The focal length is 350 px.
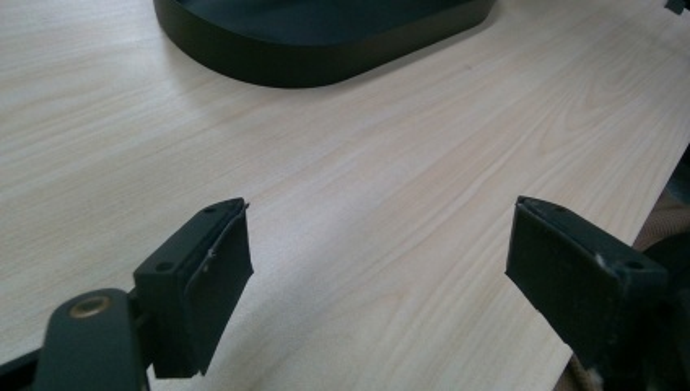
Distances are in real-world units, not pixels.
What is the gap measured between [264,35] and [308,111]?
68 millimetres

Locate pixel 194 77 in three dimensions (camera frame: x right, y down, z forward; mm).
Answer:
(-82, -65, 192)

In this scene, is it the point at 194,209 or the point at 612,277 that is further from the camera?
the point at 194,209

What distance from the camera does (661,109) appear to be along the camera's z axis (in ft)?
0.949

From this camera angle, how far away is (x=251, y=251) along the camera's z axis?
14.9 cm

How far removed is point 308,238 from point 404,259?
1.78 inches

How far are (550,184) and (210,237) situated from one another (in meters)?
0.203

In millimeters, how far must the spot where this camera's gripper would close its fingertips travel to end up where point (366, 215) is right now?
57

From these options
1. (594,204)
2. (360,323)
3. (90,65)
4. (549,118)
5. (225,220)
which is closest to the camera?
(225,220)

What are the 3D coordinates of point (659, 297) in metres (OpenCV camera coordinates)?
(0.055, 0.018, 0.061)

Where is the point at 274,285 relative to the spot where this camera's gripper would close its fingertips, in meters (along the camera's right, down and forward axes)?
(-0.038, 0.029, 0.030)

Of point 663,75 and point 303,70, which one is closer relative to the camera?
point 303,70

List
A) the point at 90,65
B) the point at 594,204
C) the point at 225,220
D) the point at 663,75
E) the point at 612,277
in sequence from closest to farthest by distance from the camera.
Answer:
the point at 612,277 < the point at 225,220 < the point at 90,65 < the point at 594,204 < the point at 663,75

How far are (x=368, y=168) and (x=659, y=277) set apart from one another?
5.34 inches

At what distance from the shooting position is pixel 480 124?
227 millimetres

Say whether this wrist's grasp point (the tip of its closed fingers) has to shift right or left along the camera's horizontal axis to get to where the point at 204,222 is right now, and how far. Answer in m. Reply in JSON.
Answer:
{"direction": "left", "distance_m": 0.044}

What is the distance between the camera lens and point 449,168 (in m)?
0.200

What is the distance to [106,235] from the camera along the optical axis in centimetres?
13.8

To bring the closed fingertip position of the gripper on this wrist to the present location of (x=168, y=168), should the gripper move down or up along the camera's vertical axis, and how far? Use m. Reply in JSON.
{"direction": "up", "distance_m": 0.020}

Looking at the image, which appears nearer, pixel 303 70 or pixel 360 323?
pixel 360 323

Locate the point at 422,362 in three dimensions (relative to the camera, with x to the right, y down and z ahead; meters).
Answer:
(0.031, 0.066, 0.140)

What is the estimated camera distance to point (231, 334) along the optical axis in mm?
130

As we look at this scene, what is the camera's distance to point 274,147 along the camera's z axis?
180 mm

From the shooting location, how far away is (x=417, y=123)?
214 mm

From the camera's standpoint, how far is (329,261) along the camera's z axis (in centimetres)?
15.4

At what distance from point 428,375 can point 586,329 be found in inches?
3.26
